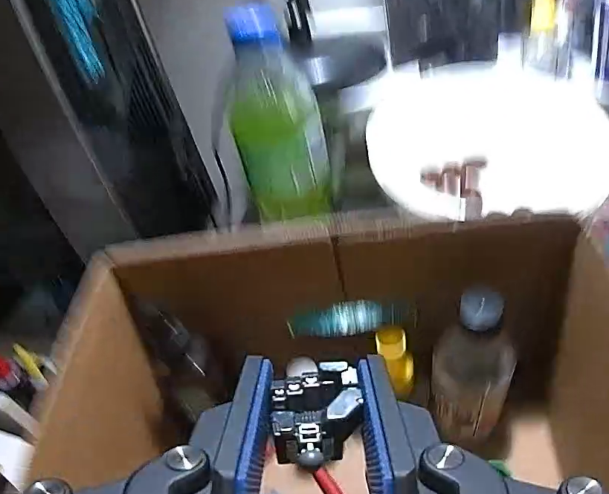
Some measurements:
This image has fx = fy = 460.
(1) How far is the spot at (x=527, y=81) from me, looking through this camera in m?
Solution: 0.324
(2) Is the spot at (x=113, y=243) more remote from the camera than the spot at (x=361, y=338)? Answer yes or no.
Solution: yes
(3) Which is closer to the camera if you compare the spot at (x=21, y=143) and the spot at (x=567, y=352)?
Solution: spot at (x=567, y=352)
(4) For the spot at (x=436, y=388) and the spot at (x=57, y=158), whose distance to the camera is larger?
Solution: spot at (x=57, y=158)
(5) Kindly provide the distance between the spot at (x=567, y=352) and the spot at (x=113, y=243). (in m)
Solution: 0.390
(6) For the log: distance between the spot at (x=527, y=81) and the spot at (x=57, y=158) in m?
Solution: 0.400
